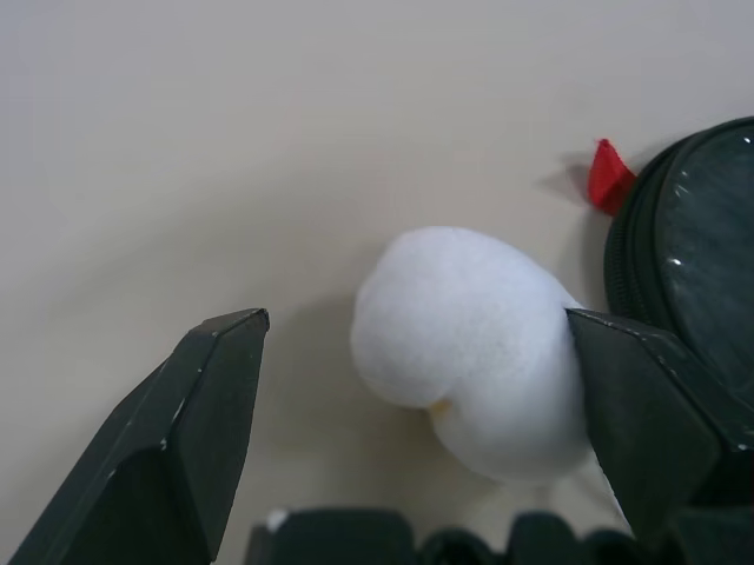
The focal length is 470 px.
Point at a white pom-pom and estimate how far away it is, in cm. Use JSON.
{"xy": [471, 349], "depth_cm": 9.0}
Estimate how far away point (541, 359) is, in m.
0.089
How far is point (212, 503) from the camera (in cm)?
6.9
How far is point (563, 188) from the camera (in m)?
0.168
